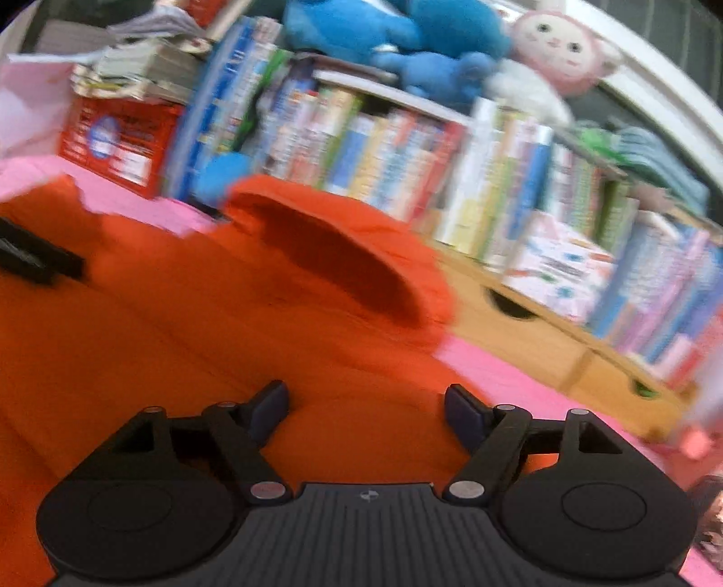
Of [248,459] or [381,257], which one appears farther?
[381,257]

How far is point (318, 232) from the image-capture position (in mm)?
269

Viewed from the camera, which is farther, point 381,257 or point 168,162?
point 168,162

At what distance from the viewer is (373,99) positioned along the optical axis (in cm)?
35.7

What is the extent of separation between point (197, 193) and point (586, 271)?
470 millimetres

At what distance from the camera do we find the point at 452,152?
0.332m

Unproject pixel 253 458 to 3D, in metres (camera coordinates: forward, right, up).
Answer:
(0.065, -0.025, -0.032)

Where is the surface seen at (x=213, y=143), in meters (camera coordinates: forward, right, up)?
(0.372, -0.206, 0.219)

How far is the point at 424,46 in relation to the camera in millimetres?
334

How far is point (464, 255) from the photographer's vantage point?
40.6 cm

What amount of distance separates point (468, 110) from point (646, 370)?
44.2cm

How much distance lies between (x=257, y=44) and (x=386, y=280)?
1.191ft

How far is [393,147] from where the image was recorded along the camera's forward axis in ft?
1.223

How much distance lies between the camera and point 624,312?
1.129 ft

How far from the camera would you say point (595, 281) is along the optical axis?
12.93 inches

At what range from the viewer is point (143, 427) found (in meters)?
0.073

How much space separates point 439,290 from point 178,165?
387 mm

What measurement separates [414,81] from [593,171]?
0.260m

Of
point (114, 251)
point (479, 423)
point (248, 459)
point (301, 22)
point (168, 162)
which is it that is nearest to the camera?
point (248, 459)

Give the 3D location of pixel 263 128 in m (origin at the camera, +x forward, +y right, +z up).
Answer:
(0.374, -0.136, 0.233)

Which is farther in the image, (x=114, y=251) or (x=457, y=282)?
(x=457, y=282)

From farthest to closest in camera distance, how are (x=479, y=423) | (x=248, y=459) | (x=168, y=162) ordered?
(x=168, y=162) → (x=479, y=423) → (x=248, y=459)

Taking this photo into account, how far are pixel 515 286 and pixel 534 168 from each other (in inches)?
6.42
